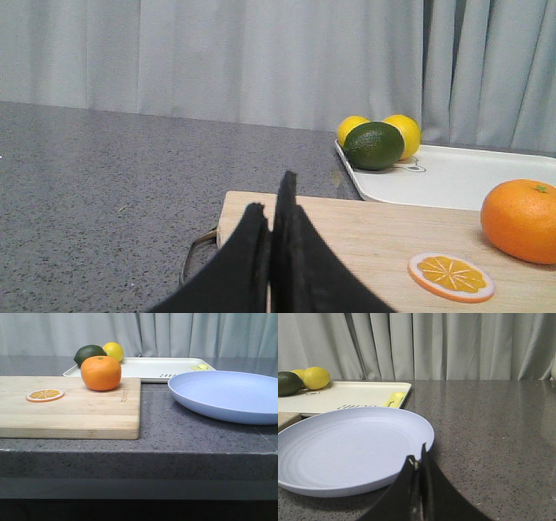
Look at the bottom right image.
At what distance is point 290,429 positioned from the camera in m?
0.332

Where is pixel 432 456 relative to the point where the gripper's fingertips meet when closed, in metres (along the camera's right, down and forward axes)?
(0.021, 0.031, 0.186)

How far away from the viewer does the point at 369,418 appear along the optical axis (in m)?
0.398

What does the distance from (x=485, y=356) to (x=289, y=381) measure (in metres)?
0.579

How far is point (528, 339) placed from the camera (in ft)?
2.157

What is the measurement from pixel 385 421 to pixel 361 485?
192 millimetres

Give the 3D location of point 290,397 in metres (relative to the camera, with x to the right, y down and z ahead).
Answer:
(-0.331, -0.039, 0.572)

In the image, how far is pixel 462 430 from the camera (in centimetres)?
37.3

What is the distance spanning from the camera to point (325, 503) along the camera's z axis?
8.96 inches

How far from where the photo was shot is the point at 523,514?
8.13 inches

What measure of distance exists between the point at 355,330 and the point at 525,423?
59.1 cm

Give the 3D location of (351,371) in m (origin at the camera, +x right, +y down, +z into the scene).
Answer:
(-0.234, -0.147, 0.781)

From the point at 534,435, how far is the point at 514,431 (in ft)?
0.100

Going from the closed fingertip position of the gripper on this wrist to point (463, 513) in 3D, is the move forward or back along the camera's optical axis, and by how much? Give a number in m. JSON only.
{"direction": "back", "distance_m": 0.053}

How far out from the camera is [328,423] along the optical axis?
38.0 centimetres

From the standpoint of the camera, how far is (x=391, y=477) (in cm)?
21.8

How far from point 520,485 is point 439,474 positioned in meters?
0.196

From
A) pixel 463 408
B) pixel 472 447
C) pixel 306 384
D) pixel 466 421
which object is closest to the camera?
pixel 472 447

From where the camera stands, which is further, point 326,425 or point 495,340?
point 495,340

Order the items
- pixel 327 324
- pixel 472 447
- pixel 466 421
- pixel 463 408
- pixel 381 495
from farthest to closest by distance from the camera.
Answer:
pixel 327 324 > pixel 463 408 > pixel 466 421 > pixel 472 447 > pixel 381 495

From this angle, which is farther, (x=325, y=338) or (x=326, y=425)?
(x=325, y=338)

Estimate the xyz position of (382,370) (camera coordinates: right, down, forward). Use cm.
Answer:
(-12.1, -15.0, 76.9)

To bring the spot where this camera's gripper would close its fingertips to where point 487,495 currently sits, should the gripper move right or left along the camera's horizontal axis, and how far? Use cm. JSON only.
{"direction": "right", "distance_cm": 7.3}

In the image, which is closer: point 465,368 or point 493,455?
point 493,455

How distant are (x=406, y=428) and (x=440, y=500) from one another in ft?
0.952

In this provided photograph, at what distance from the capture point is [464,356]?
0.703 m

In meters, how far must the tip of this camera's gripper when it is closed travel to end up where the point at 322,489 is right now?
0.130
